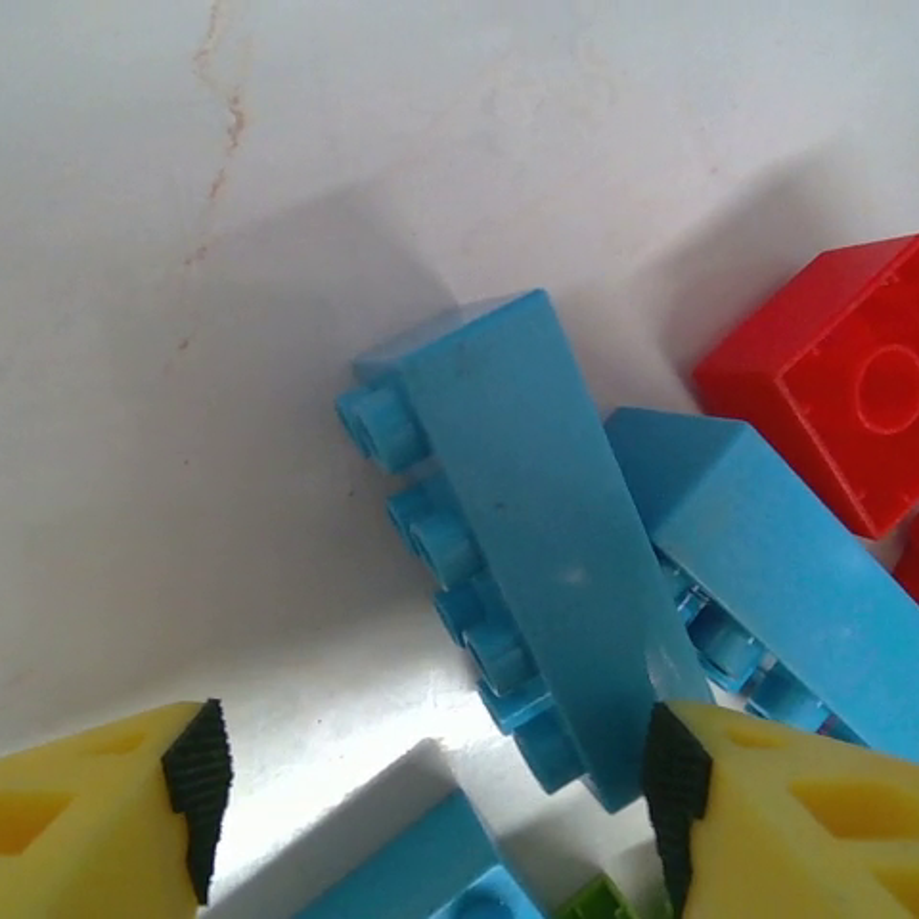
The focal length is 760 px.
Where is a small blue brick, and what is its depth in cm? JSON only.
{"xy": [806, 627], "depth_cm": 9.8}
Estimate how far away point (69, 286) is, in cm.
9.9
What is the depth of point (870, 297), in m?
0.105
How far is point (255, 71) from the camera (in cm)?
10.1
